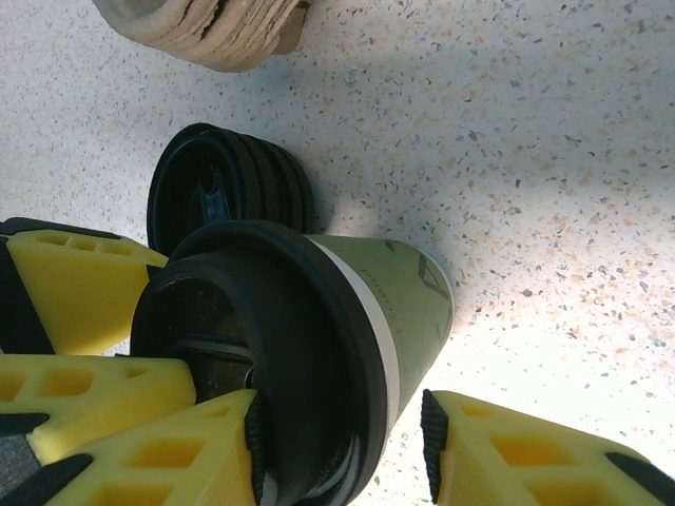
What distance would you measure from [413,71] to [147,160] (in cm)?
21.7

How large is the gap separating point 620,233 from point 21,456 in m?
0.196

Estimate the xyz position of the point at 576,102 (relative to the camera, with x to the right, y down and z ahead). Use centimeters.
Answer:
(9.5, -6.2, 16.4)

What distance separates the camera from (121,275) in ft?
0.510

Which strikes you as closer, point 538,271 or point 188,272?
point 188,272

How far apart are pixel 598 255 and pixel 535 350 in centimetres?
4.9

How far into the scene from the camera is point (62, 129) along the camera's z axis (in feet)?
1.232

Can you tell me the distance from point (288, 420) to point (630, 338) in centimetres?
14.9

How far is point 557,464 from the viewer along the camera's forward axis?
6.4 cm

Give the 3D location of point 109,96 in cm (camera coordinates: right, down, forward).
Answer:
(-18.6, -13.0, 33.1)

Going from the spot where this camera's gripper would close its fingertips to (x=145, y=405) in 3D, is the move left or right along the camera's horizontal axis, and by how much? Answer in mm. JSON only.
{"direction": "left", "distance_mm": 48}

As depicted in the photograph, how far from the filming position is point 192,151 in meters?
0.212

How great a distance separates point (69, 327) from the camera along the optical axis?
15.7cm

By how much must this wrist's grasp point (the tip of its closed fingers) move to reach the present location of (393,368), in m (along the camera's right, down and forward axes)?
(0.013, -0.006, 0.013)

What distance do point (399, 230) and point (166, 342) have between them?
4.98 inches

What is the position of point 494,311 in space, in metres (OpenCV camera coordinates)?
(0.071, 0.025, 0.189)

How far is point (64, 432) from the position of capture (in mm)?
82

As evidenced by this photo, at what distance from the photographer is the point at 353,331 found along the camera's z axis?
0.096m

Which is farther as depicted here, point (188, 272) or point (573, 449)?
point (188, 272)

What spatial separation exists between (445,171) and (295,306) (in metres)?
0.126

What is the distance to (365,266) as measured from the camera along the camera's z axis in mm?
123

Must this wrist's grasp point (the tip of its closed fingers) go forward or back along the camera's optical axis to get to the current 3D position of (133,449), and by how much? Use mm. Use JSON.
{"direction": "back", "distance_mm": 27}

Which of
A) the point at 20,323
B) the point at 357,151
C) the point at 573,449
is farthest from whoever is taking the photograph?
the point at 357,151

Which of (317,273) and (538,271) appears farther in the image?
(538,271)

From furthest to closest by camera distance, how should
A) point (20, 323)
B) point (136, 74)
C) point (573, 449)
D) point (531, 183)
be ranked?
1. point (136, 74)
2. point (531, 183)
3. point (20, 323)
4. point (573, 449)

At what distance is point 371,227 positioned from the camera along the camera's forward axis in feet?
0.717

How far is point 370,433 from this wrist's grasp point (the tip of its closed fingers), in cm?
0.8
